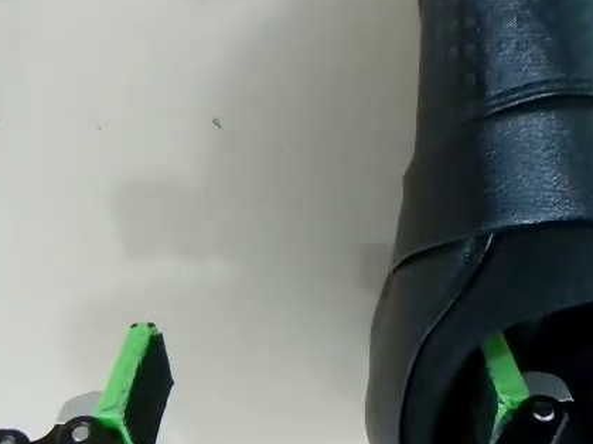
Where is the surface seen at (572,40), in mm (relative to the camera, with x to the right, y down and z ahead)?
(57, -37, 90)

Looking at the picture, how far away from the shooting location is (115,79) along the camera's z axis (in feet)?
0.536

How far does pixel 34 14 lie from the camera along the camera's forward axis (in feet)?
0.500

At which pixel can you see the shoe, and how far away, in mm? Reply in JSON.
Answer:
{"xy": [544, 113], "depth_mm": 89}

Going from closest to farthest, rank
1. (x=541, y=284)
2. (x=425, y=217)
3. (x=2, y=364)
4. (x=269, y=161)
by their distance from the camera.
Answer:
(x=541, y=284) → (x=425, y=217) → (x=269, y=161) → (x=2, y=364)

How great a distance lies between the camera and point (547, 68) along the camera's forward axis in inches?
3.57

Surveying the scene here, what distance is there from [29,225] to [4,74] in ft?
0.208

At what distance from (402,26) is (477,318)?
0.099 metres

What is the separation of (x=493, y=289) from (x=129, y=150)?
13.4 centimetres

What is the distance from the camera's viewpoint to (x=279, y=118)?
0.549 ft

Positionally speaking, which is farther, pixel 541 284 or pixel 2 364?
pixel 2 364

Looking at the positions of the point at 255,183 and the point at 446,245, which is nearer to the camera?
the point at 446,245

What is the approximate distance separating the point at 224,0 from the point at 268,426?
0.192m

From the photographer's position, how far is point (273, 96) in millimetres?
164

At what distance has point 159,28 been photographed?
6.10 inches

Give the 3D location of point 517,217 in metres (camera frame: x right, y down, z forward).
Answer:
(0.040, -0.001, 0.088)

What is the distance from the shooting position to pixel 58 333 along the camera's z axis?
219 mm

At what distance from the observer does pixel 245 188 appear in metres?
0.180
